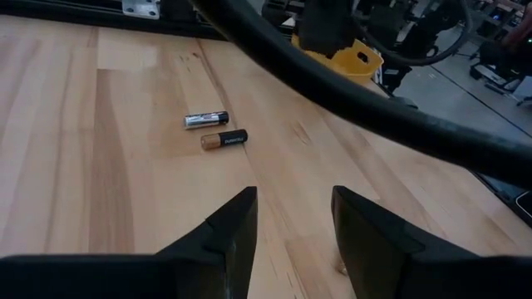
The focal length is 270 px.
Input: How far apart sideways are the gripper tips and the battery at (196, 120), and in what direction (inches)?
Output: 3 inches left.
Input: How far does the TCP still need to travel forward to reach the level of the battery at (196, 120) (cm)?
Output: 18 centimeters.
